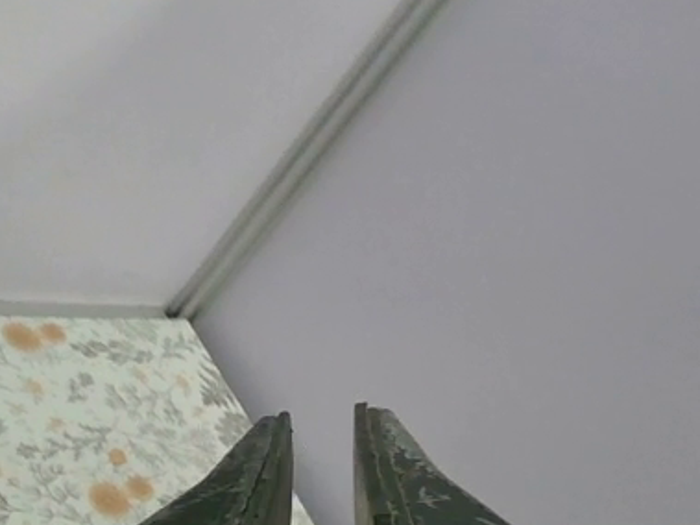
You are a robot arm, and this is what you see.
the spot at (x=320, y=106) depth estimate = 92.0 centimeters.
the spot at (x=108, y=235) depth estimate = 87.2 centimeters.
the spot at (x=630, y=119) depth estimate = 74.6 centimeters.
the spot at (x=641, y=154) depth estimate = 73.8 centimeters.
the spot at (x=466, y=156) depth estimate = 84.1 centimeters.
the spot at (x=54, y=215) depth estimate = 80.4 centimeters.
